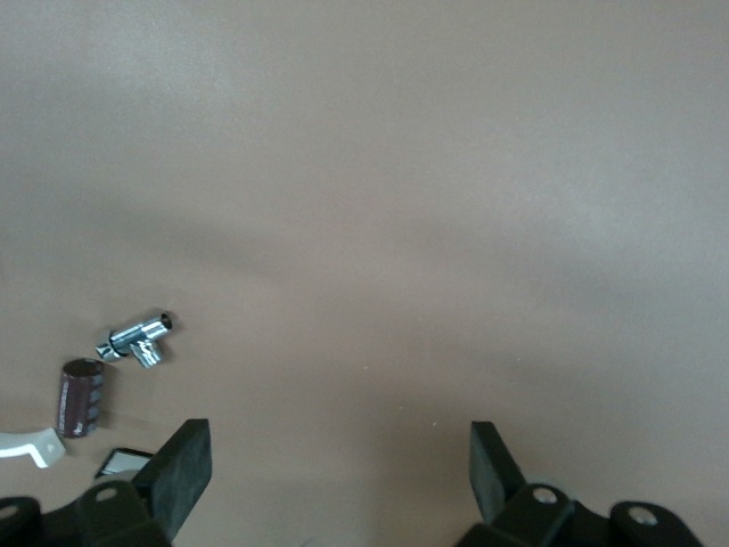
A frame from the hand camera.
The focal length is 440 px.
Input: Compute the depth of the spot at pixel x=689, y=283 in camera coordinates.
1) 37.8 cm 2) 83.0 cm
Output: 1)
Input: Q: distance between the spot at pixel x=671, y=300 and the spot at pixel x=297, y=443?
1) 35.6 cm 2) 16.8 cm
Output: 1)
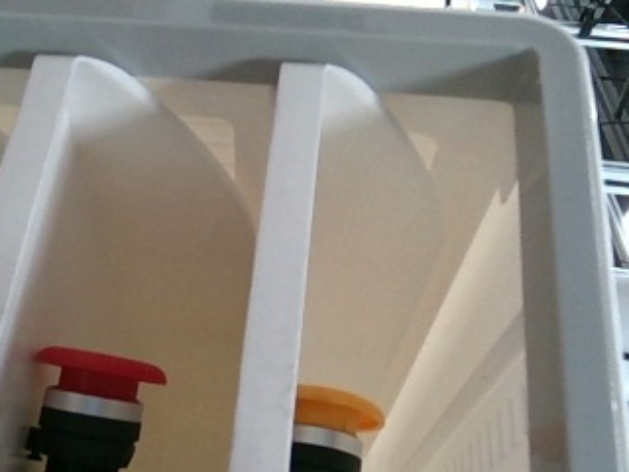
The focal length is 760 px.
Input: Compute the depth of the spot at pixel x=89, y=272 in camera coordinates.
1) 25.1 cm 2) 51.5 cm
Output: 1)
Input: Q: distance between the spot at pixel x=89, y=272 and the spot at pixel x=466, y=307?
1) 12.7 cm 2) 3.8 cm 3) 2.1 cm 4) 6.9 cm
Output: 1)
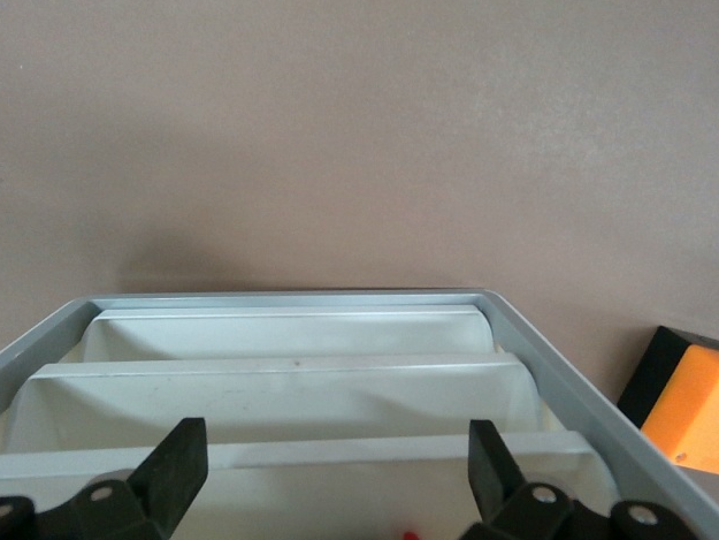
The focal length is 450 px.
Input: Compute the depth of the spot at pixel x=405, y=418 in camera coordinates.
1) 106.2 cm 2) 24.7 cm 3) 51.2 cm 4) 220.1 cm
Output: 2)
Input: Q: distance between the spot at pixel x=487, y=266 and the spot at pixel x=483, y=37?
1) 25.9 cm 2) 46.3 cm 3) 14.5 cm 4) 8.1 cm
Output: 3)
